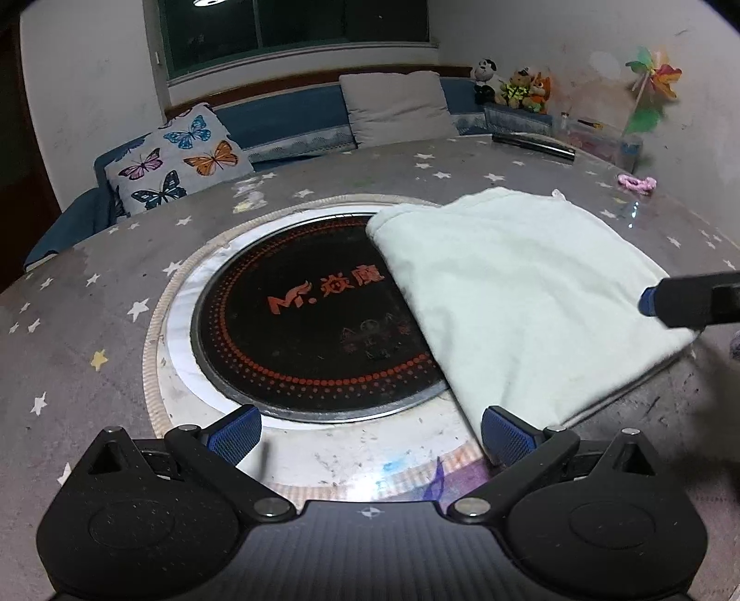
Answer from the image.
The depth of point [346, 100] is 153 centimeters.
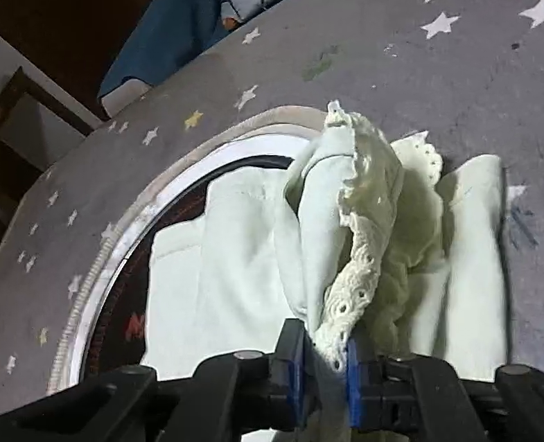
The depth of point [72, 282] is 47 centimeters.
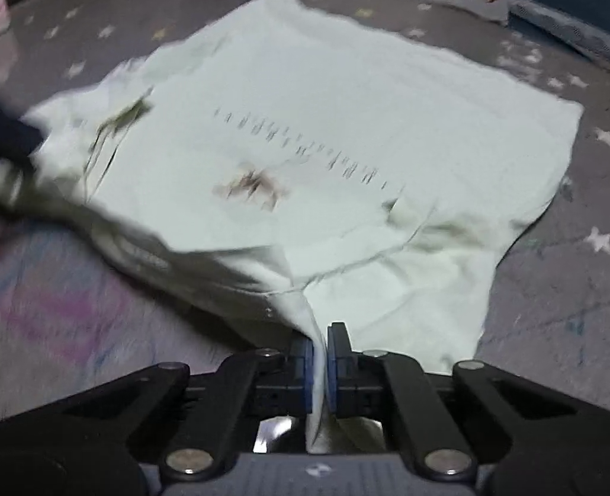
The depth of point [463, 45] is 45 centimeters.
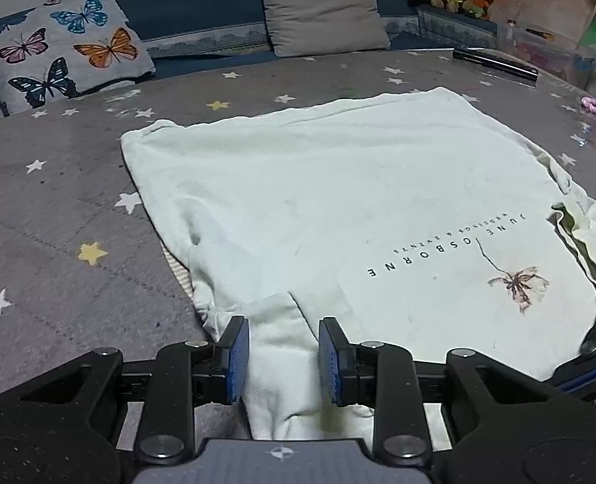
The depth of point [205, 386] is 10 centimeters.
